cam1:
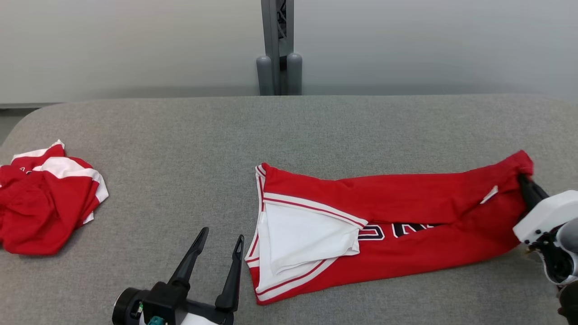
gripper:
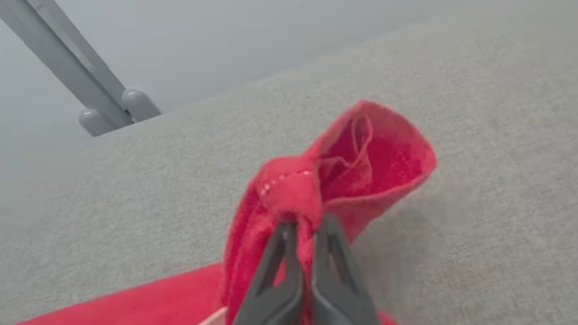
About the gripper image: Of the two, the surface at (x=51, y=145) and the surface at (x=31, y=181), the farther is the surface at (x=51, y=145).
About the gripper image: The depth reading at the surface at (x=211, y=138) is 31 centimeters.
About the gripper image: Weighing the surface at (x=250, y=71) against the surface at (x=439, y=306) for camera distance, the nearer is the surface at (x=439, y=306).
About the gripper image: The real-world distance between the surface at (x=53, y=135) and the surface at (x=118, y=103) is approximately 13 centimeters.
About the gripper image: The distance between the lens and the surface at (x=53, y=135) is 72 centimeters.
